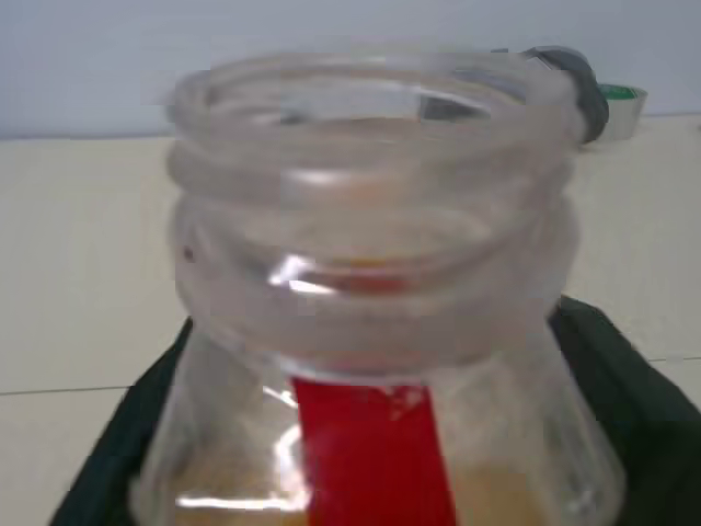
Query: pixel (34, 502) further from lens than pixel (653, 240)
Result: nope
Query: Quick one: depth of pixel (30, 445)? Report lengths in centimeters. No need to be exact.
Result: 17 centimeters
Query: how about pixel (685, 255), is it farther than 60 centimeters from the camera
Result: nope
Query: what is distance of pixel (422, 445) to the camera
Report lengths in centimeters. No need to be exact.
Result: 7 centimeters
Query: How far does the camera sit from pixel (133, 411)? Report lengths in centimeters. No need to be exact.
Result: 7 centimeters
